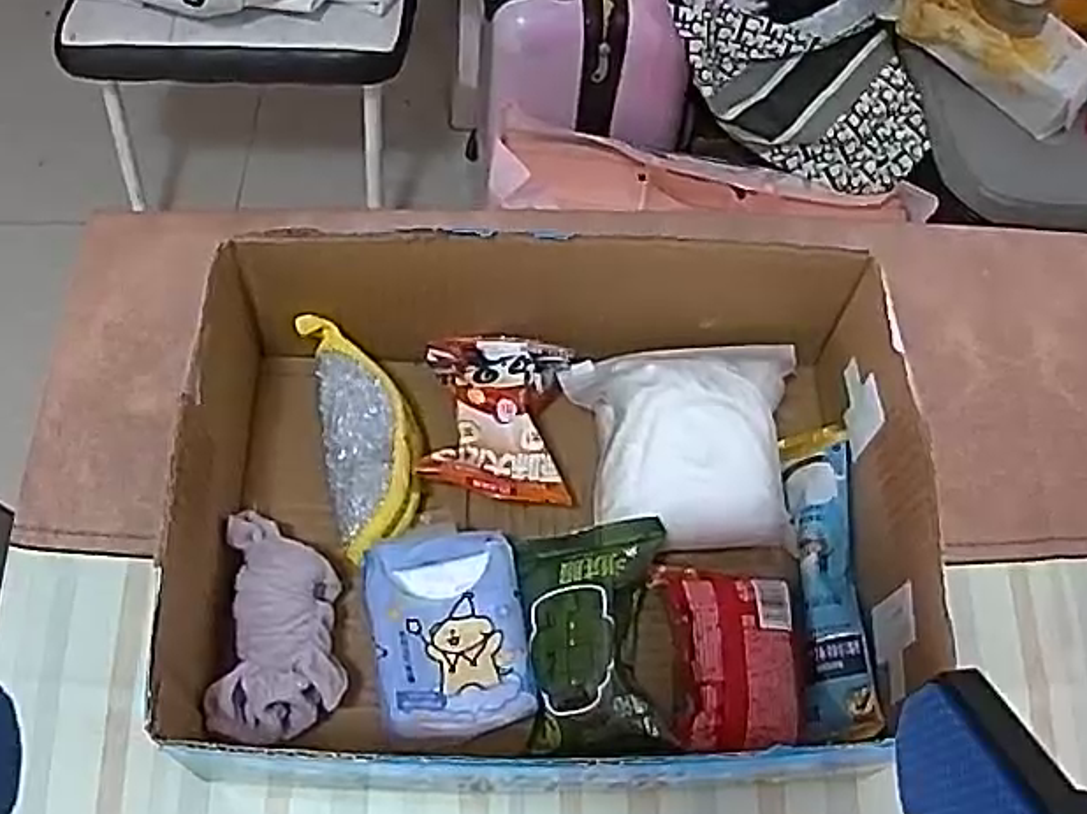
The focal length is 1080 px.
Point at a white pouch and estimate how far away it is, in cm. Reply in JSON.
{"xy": [692, 421], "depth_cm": 52.1}
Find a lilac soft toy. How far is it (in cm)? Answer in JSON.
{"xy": [278, 632], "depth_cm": 47.8}
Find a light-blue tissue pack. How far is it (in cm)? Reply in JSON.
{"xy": [445, 640], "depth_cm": 49.2}
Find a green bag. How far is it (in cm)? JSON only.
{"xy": [586, 632], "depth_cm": 47.3}
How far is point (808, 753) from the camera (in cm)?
39.1
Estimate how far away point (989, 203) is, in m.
1.090
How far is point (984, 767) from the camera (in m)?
0.090
